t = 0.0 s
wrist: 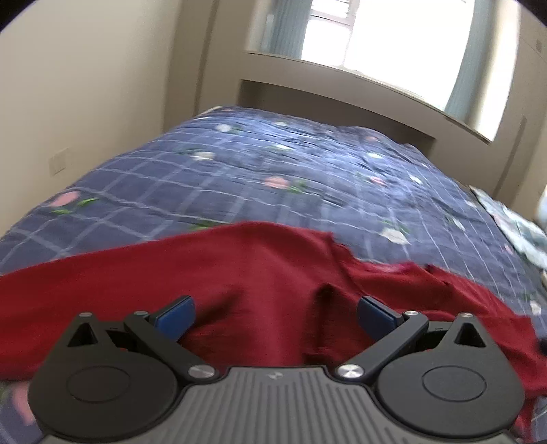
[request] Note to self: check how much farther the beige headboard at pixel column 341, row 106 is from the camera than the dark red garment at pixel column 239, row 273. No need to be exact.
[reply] around 134 centimetres
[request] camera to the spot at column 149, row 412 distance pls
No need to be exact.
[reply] around 4 centimetres
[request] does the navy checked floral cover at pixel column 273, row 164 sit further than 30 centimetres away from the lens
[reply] yes
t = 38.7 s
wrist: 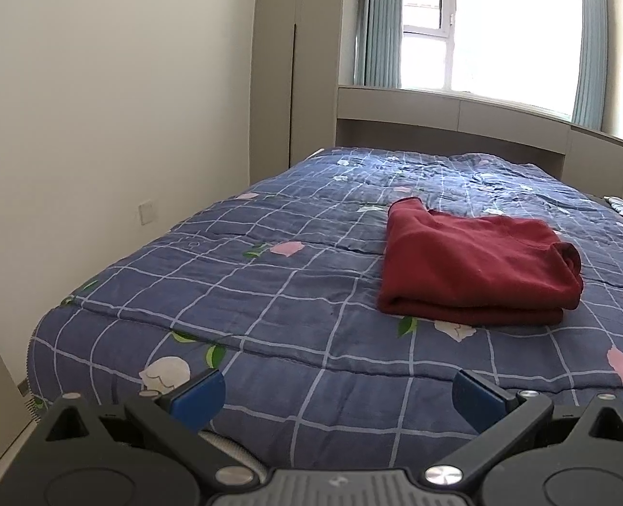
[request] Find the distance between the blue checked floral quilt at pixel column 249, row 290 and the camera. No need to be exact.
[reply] around 35 centimetres
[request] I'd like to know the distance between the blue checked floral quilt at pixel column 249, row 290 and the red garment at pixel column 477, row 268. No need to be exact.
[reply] around 23 centimetres
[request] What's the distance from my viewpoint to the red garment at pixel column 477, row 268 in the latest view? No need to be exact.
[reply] around 32 centimetres
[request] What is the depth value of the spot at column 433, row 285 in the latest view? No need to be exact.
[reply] around 31 centimetres
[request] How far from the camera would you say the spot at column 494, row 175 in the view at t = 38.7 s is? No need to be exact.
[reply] around 111 centimetres
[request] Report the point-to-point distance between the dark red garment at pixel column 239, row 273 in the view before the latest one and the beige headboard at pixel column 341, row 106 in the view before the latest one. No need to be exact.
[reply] around 170 centimetres
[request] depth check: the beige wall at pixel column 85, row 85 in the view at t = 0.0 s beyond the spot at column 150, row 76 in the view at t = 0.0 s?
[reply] no
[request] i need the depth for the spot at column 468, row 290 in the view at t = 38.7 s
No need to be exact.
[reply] around 30 centimetres
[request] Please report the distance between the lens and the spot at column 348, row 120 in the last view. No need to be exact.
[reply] around 213 centimetres
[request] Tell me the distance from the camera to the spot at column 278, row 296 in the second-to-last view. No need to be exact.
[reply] around 21 centimetres
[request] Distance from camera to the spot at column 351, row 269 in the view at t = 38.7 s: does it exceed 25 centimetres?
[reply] yes
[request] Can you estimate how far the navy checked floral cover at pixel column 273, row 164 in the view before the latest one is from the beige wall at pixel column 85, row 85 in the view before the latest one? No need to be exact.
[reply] around 113 centimetres
